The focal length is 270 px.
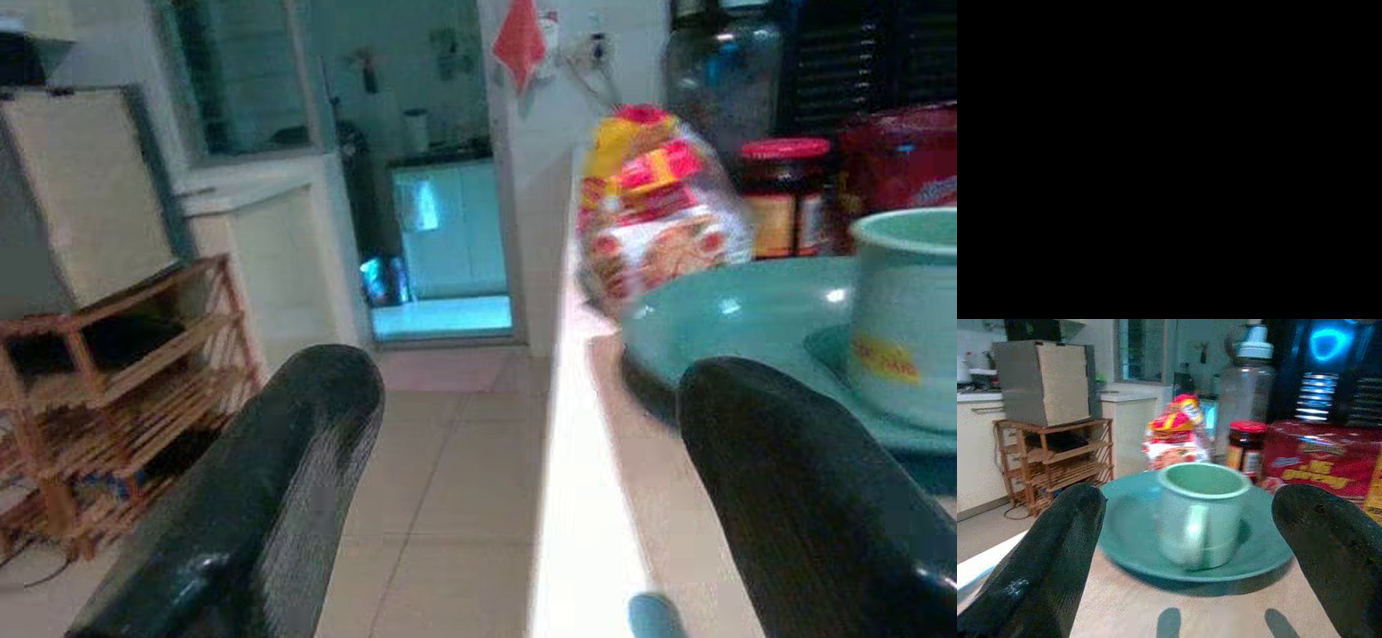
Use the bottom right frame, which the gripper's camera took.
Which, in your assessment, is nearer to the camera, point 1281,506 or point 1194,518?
point 1281,506

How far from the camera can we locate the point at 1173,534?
0.759 feet

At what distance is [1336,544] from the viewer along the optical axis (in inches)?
2.79

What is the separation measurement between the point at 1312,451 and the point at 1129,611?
0.264 m

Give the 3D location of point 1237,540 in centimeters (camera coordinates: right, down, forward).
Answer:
(6.9, 6.5, 26.8)

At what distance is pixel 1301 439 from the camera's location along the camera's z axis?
32.0cm

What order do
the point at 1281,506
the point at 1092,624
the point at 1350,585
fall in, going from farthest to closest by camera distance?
1. the point at 1092,624
2. the point at 1281,506
3. the point at 1350,585

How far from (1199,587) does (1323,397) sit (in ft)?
1.344

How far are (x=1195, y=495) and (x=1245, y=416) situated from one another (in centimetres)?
28.9

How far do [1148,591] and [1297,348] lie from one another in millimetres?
456

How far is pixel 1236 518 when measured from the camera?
0.227 meters

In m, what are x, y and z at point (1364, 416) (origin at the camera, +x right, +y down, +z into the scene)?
(0.323, -0.097, 0.442)

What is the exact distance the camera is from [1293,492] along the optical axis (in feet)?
0.295

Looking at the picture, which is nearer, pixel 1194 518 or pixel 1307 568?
pixel 1307 568

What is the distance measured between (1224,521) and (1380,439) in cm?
21.0

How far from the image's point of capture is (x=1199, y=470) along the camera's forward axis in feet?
0.903

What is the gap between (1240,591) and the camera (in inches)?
8.78

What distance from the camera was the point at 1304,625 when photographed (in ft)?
0.641

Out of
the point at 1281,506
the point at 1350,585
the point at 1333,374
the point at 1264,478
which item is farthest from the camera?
the point at 1333,374

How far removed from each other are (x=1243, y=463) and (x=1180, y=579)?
0.258 m

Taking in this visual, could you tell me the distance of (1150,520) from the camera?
12.15 inches

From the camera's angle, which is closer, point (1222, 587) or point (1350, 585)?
point (1350, 585)

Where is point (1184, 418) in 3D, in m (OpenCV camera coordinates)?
(0.023, -0.083, 0.394)
